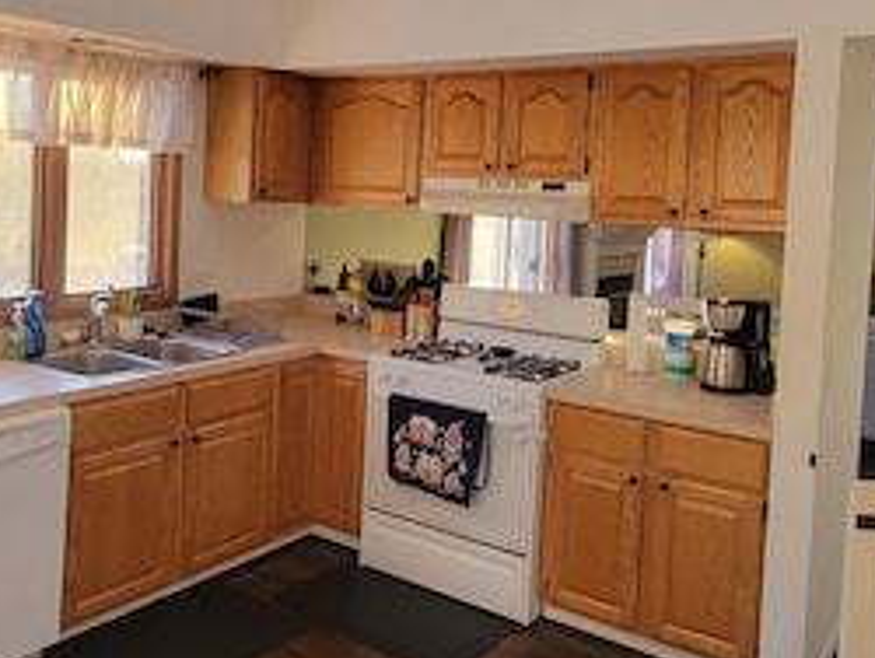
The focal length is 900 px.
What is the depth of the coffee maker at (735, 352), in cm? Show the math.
Endpoints: (735, 298), (735, 394)
True span: about 33.7 cm
Span in the image = 394 - 298 = 96 px
Depth = focal length * true span / span in the image = 900 * 33.7 / 96 = 315.9 cm
